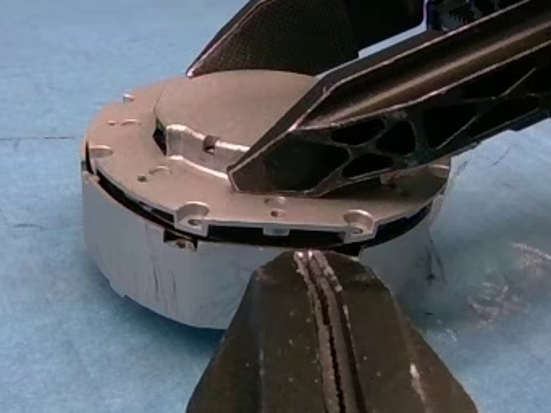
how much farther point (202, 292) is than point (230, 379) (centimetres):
6.8
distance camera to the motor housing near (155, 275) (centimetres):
14.0
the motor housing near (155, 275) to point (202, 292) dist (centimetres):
1.1
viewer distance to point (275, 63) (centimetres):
18.3
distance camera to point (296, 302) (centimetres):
8.1
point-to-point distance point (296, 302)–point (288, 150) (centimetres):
5.3
